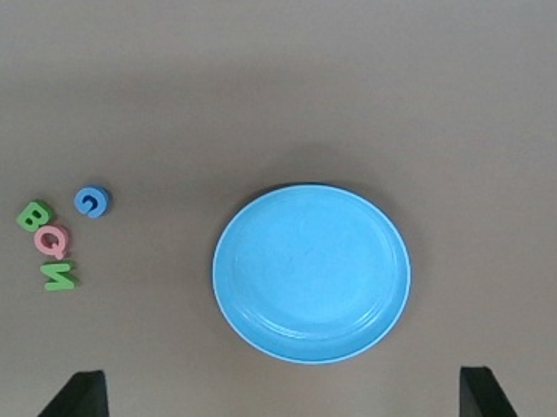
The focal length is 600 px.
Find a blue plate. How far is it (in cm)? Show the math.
Location: (310, 263)
Edge pixels: (213, 274), (409, 274)
Span in pixels = 409 − 213 = 196 px
Physical span ≈ 19.6 cm
Depth = focal length × physical span ÷ span in pixels = 600 × 19.6 ÷ 196 = 60.0 cm
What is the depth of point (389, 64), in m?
0.561
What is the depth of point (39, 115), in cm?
58.1
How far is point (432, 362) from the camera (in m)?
0.647
